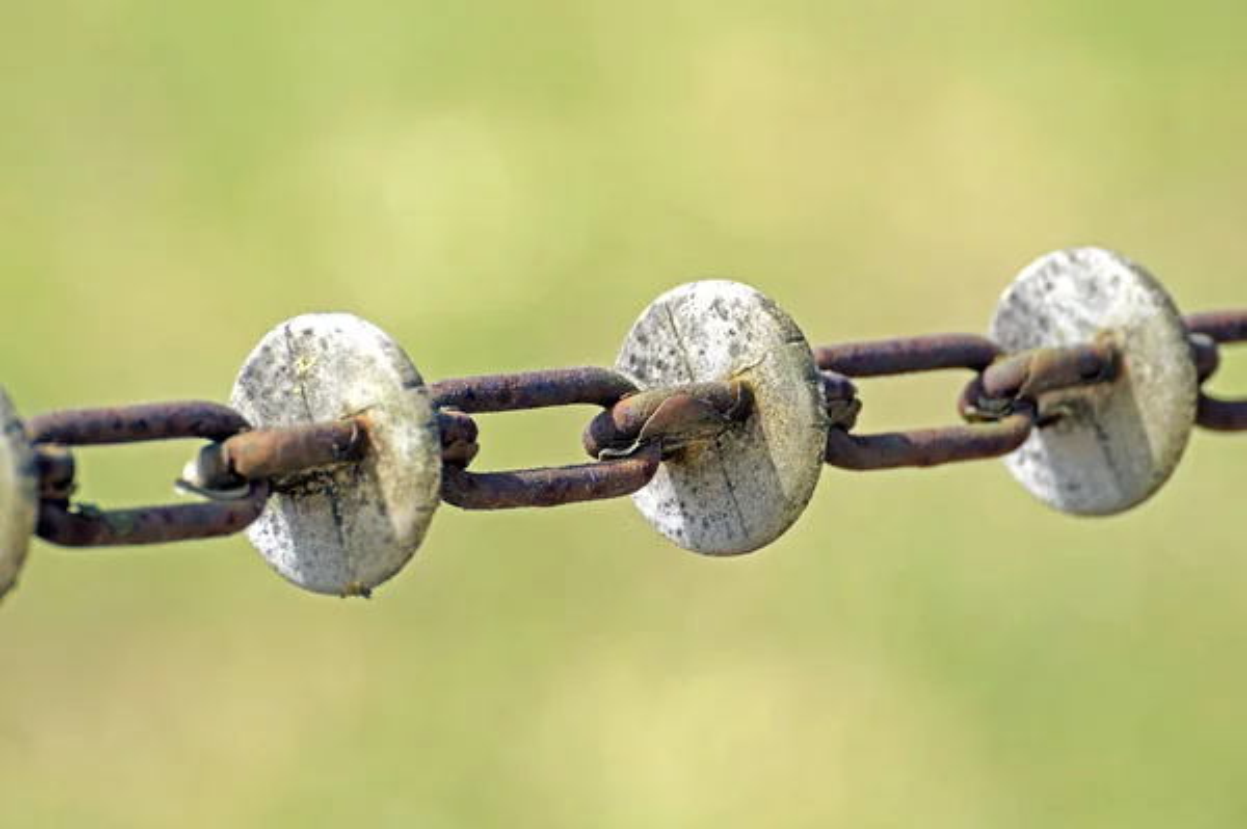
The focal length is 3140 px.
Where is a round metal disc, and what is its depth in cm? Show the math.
Location: (348, 495)
Endpoints: (327, 314), (360, 593)
Apparent size = √((360 − 327)² + (593 − 314)²) = 281 px
Real size ≈ 4.9 cm
Distance from the camera = focal length × real size ÷ apparent size = 3140 × 4.9 ÷ 281 = 54.8 cm
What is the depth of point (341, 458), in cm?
53.9
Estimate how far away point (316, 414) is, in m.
0.548
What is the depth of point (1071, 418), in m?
0.685
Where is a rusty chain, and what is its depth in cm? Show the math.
Location: (609, 435)
Endpoints: (44, 485), (1216, 368)
Apparent size = √((1216 − 44)² + (485 − 368)²) = 1178 px
Real size ≈ 21.5 cm
Distance from the camera = focal length × real size ÷ apparent size = 3140 × 21.5 ÷ 1178 = 57.3 cm
